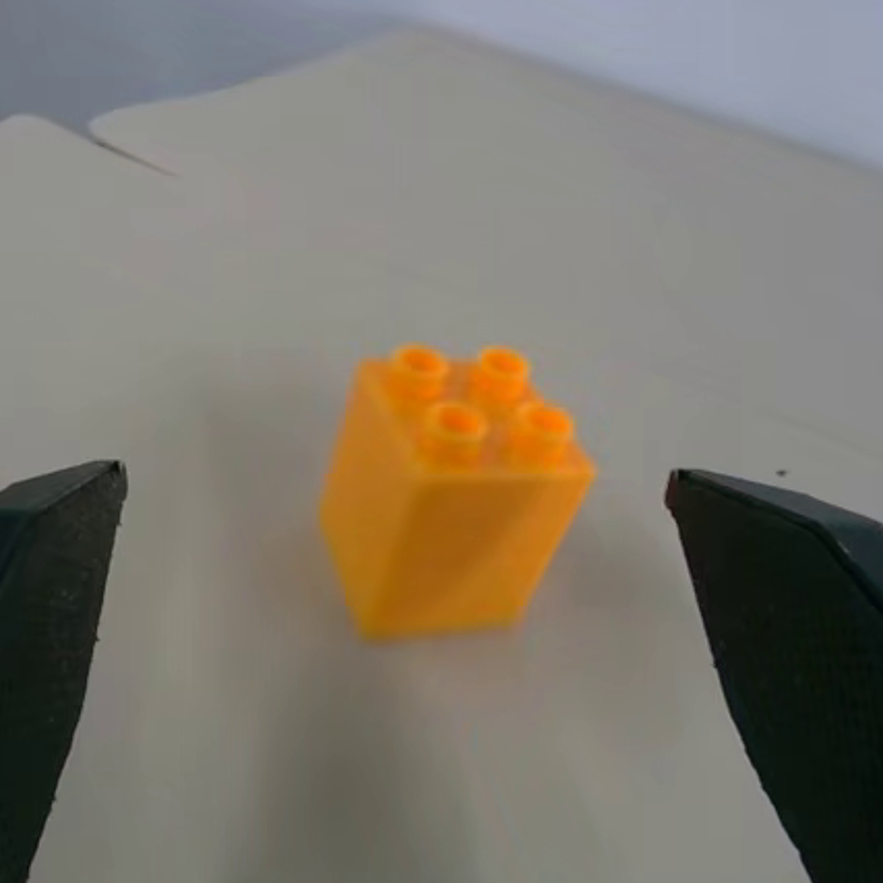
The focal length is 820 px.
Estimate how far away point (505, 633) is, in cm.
15.9
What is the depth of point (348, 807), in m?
0.12
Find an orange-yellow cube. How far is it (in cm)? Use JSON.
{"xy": [451, 486], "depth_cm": 14.1}
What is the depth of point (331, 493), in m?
0.17
